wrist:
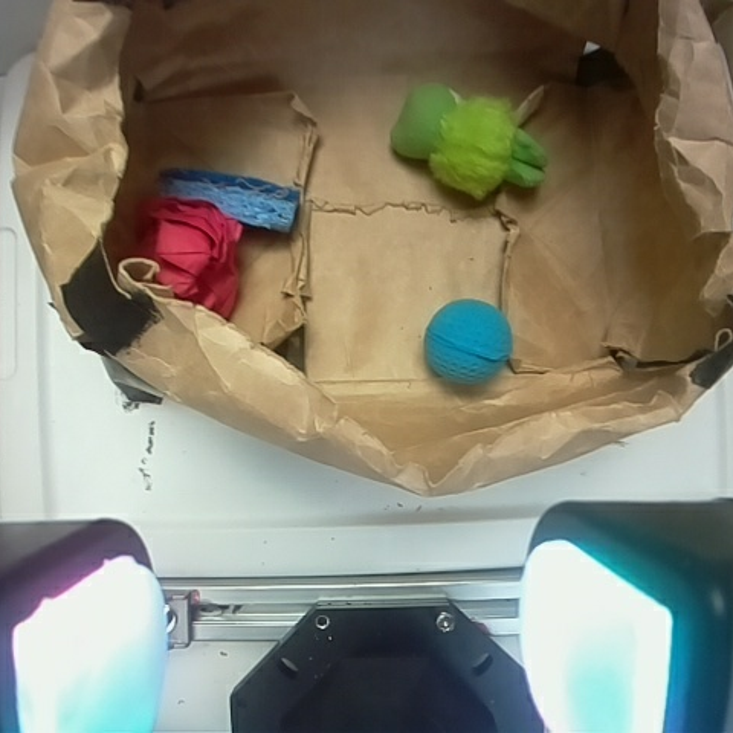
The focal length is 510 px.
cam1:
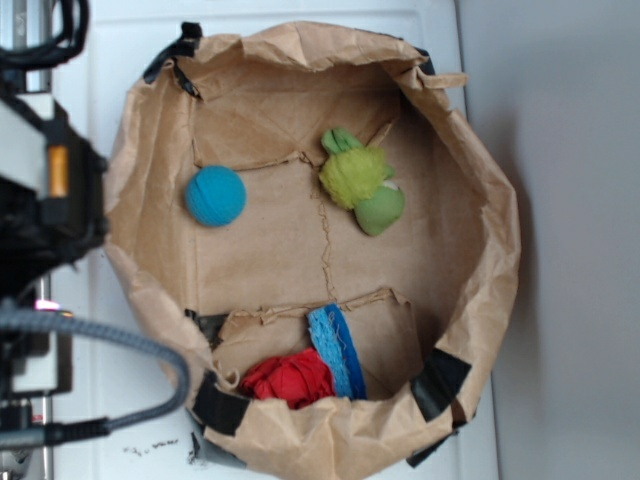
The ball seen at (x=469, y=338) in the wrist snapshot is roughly 1.5 inches across.
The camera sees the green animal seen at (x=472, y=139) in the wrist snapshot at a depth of 8.8 inches.
